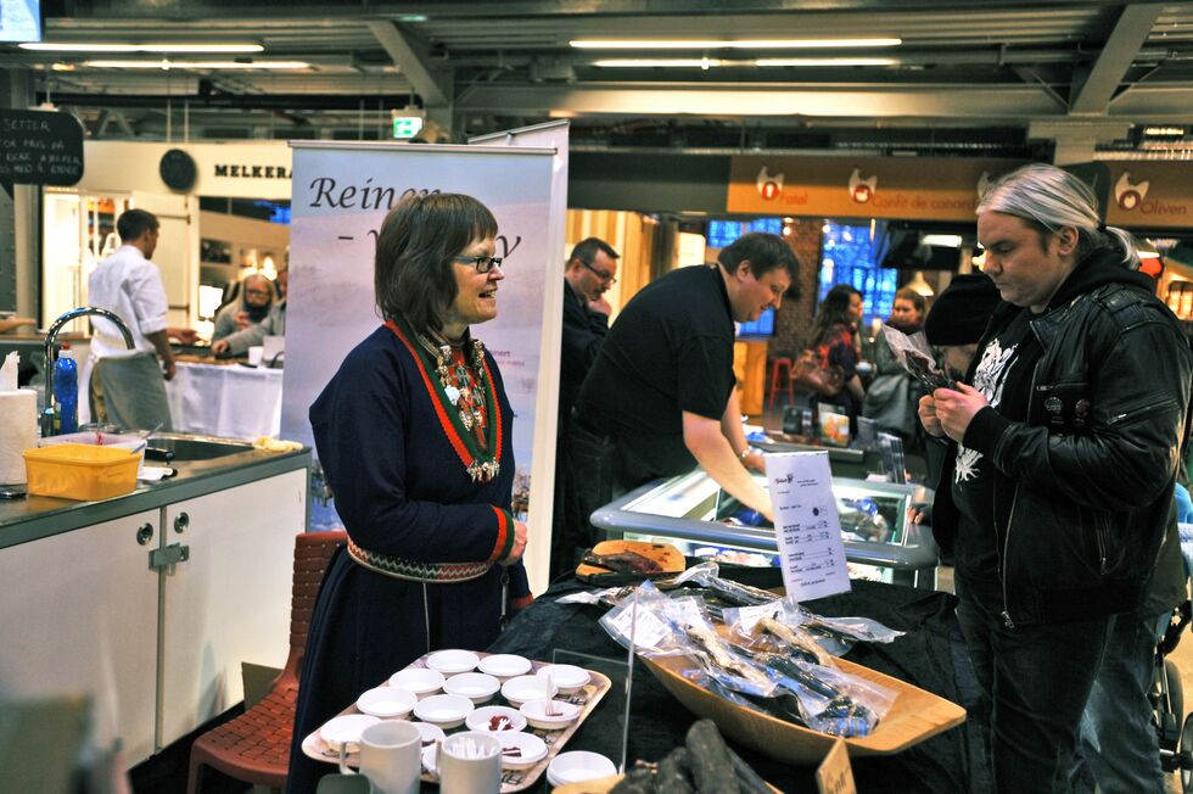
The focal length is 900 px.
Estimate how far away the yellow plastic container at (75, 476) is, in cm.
245.1
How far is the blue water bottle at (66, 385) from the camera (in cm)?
308.2
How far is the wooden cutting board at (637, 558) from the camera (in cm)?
209.4
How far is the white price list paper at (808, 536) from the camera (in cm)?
188.2
